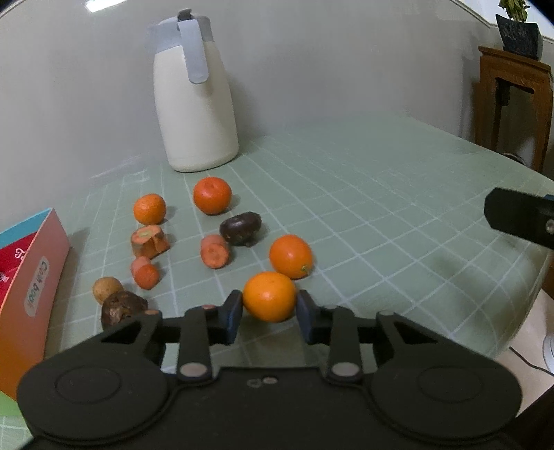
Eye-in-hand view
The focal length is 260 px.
From where the picture was taken, the orange at (269, 295) is about 0.139m away.
As far as I can tell, the surface at (381, 66) is 0.539m from the camera.
The straight-line distance between the cream thermos jug at (195, 100) and the dark mangosteen at (240, 228) is 0.233m.
Between the dark mangosteen at (240, 228) and the small tan fruit at (106, 289), the nearer to the camera turns out to be the small tan fruit.
Of the cream thermos jug at (195, 100) and the surface at (423, 258), the one farther from the camera is the cream thermos jug at (195, 100).
The brown fruit at (119, 307) has a depth from the camera of 0.142m.
